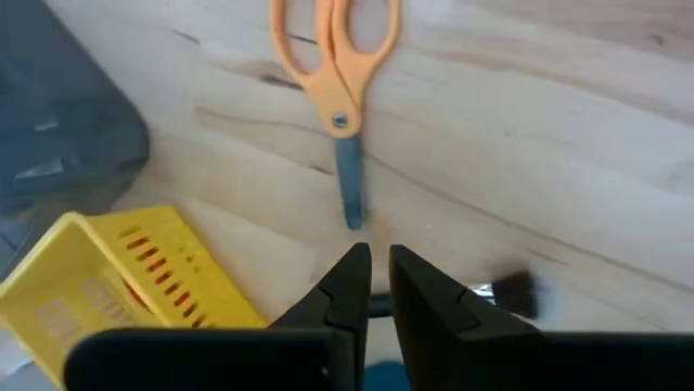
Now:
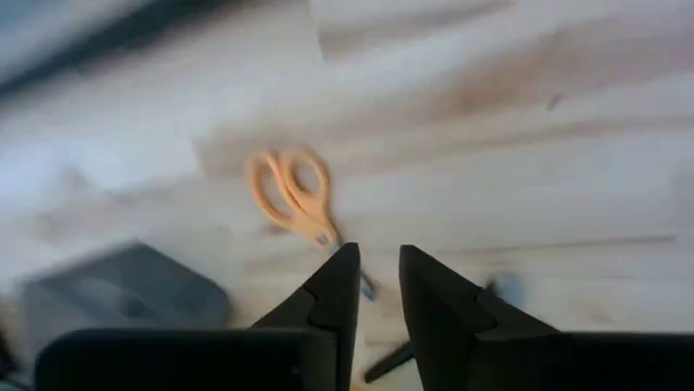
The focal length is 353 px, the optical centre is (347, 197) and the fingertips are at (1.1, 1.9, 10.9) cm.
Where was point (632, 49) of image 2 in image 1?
out of view
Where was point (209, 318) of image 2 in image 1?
[117, 165]
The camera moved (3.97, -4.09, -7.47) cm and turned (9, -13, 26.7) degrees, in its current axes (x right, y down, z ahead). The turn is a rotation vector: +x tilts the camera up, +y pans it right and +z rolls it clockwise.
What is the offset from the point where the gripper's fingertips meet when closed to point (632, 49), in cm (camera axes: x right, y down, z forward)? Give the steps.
Match in image 1: out of view, so can't triangulate
Estimated depth ≈ 15.6 cm
Right of the camera ≈ 12.8 cm
Down from the camera ≈ -6.6 cm
Offset = (right, down, depth) - fingertips = (12.8, -6.6, 15.6) - (1.1, 1.9, 10.9) = (11.7, -8.5, 4.7) cm
Is that point where the fingertips would close? no
